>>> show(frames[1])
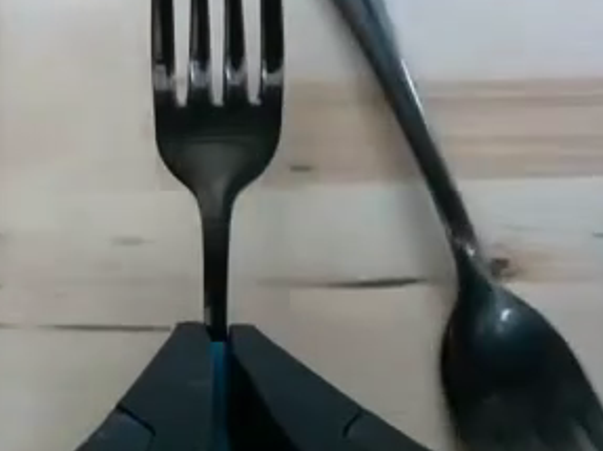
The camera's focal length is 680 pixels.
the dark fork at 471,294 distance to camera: 0.132 m
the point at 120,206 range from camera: 0.135 m
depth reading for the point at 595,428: 0.127 m
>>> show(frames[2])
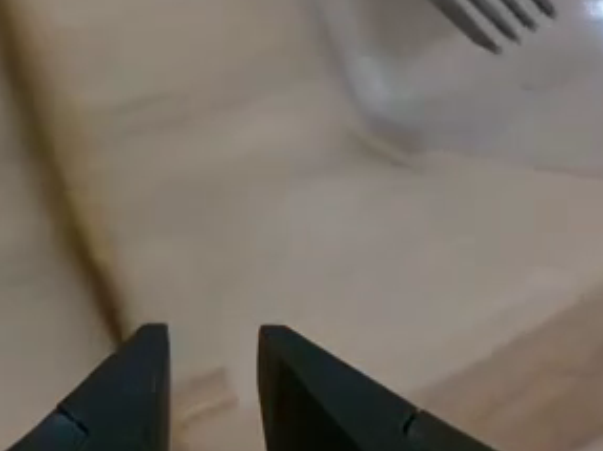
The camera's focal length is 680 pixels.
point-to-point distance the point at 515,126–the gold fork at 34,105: 0.111 m
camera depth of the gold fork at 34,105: 0.126 m
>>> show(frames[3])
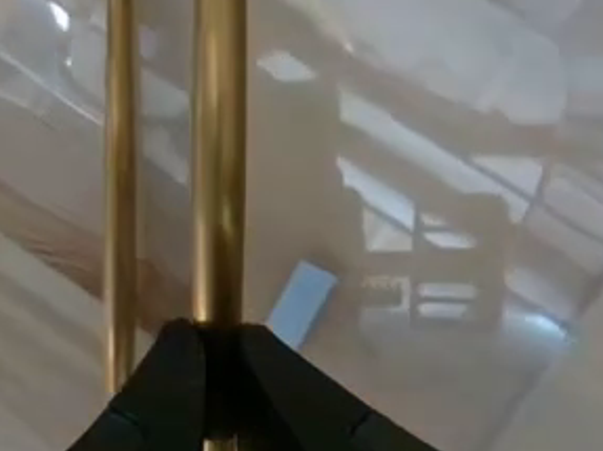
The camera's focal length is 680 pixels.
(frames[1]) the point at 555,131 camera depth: 0.142 m
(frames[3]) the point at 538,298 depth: 0.168 m
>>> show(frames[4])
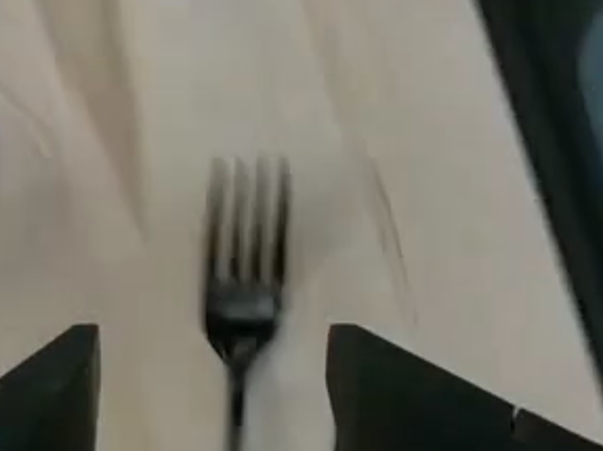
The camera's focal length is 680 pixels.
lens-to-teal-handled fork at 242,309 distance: 0.225 m
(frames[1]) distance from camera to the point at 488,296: 0.132 m
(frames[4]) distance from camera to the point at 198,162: 0.226 m
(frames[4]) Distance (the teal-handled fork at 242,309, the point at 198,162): 0.051 m
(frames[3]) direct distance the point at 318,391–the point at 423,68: 0.099 m
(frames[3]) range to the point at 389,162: 0.162 m
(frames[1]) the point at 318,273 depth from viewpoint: 0.133 m
